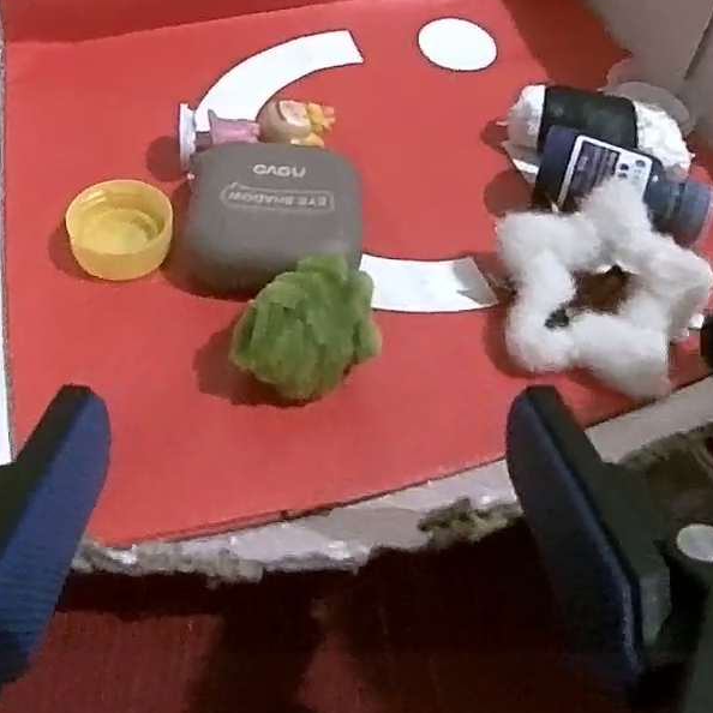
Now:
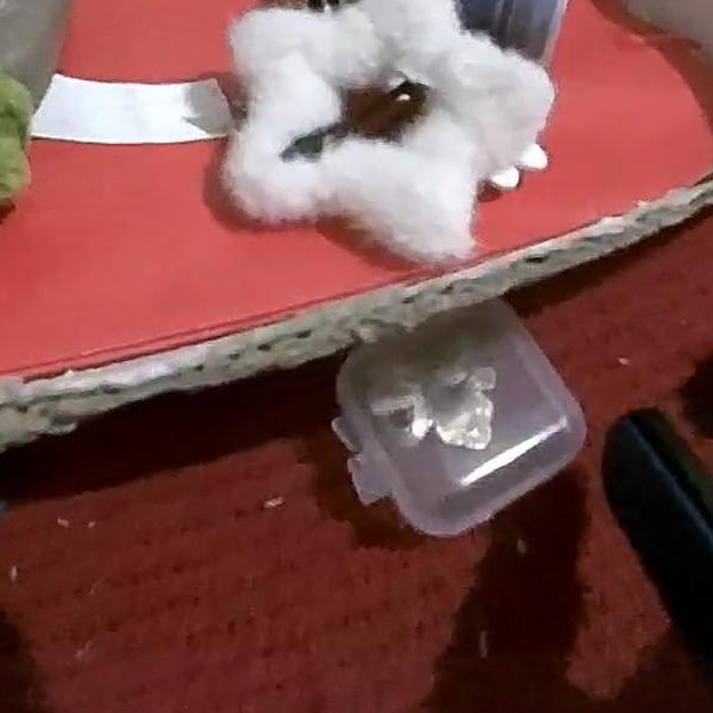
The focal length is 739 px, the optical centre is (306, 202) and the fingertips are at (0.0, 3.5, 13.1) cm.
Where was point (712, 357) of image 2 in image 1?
out of view
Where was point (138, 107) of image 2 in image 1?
[423, 281]
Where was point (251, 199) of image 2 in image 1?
[529, 359]
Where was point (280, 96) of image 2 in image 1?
[539, 282]
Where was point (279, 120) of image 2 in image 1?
[541, 301]
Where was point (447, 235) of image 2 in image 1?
[653, 379]
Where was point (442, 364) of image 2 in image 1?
[665, 475]
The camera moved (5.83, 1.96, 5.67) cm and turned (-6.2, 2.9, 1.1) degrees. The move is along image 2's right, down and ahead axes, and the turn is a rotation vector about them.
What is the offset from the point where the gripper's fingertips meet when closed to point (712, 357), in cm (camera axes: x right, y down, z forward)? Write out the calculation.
Same point in image 1: out of view, so can't triangulate
Depth by eye ~ 13.6 cm
Right of the camera ~ 8.5 cm
Down from the camera ~ 3.2 cm
Offset = (right, down, depth) - fingertips = (8.5, 3.2, 13.6) - (0.0, 3.5, 13.1) = (8.5, -0.3, 0.5) cm
Between the fingers? no
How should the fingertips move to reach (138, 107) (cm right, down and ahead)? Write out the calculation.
Same point in image 1: (423, 281)
Lens distortion: small
Corrected for the turn = (423, 281) rotated by (6.2, -2.9, -1.1) degrees = (385, 199)
Parallax in x = 385 - 138 = 247 px
Pixels from centre = 385 - 306 = 79 px
Depth = (focal length * move right - pixels from centre * move ahead) / parallax = (739 * 5.83 - 79 * 5.67) / 247 = (4308.37 - 447.93) / 247 = 3860.44 / 247 = 15.6 cm
Right of the camera = (x - centre x) * depth / focal length = (138 - 306) * 15.6 / 739 = -3.5 cm
Down from the camera = (y - centre y) * depth / focal length = (107 - 202) * 15.6 / 739 = -2.0 cm
Offset = (right, down, depth) - fingertips = (-3.5, -2.0, 15.6) - (0.0, 3.5, 13.1) = (-3.5, -5.5, 2.5) cm
Between the fingers? no
